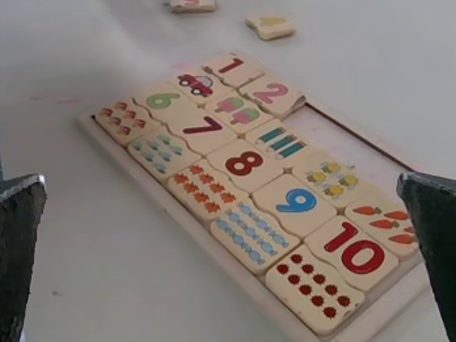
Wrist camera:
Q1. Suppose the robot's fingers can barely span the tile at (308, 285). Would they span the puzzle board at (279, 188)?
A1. no

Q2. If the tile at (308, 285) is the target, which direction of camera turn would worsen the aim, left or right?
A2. left

